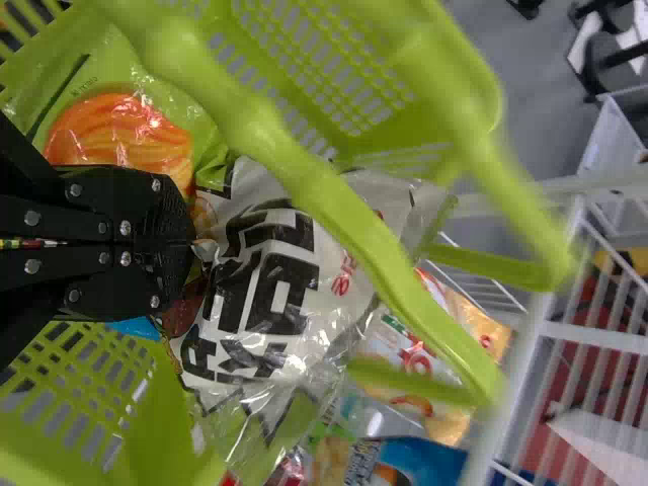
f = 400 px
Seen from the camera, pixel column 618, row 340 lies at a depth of 44.6 centimetres.
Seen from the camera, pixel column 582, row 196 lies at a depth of 26.0 centimetres.
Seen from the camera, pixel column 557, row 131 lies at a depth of 187.6 centimetres.
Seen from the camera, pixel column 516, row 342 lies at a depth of 23.4 centimetres.
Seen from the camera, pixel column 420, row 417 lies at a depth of 46.2 centimetres.
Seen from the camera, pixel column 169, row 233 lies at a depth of 15.5 centimetres.
